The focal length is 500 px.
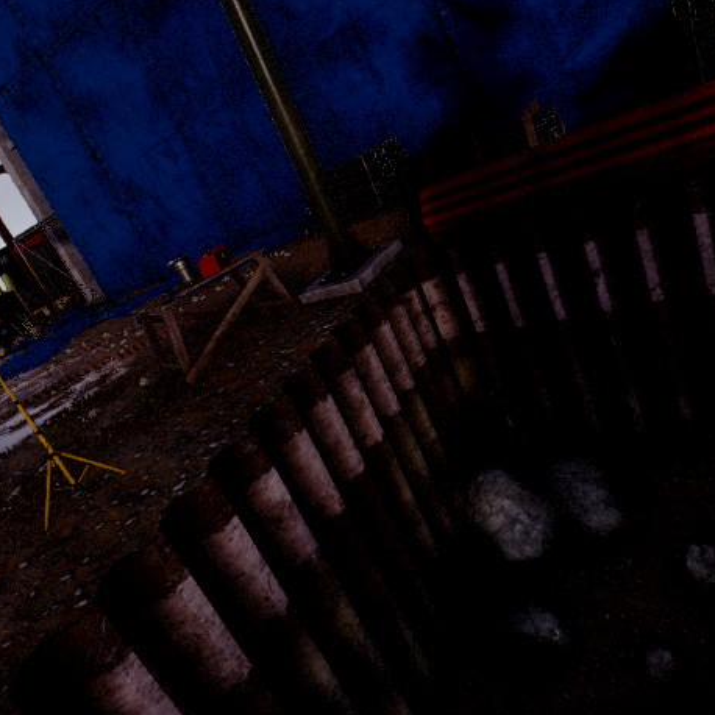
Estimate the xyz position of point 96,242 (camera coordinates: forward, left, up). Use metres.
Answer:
(18.30, 10.00, 4.42)

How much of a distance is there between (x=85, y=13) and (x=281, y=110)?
1209 centimetres

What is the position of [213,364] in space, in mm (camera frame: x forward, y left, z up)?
(6015, 1767, -64)

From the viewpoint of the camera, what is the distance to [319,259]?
9.18m

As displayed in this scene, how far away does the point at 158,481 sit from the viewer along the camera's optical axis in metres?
3.86

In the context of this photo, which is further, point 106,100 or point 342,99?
point 106,100

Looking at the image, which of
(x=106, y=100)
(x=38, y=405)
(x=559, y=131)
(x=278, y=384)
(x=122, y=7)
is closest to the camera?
(x=278, y=384)

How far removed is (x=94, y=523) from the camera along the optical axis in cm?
372

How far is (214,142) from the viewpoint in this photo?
1384 centimetres

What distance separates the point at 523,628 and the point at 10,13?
20575mm

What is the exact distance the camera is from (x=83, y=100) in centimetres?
1498

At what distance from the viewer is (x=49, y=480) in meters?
3.85

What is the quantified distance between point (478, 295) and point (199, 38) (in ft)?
36.7

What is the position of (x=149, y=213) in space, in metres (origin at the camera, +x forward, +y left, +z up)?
(16.36, 7.13, 4.96)

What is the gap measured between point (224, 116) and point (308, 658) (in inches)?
525

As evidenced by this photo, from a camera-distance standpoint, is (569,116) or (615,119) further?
(569,116)

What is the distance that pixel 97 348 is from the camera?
34.7 feet

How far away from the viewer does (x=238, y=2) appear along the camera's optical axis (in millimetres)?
5569

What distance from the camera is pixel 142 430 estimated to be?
5.00 m

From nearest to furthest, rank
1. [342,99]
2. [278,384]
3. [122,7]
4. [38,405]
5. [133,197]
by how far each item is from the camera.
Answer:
[278,384] → [38,405] → [342,99] → [122,7] → [133,197]

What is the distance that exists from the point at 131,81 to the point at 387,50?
810cm

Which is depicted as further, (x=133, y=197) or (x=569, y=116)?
(x=133, y=197)

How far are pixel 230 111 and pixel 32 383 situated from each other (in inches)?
336
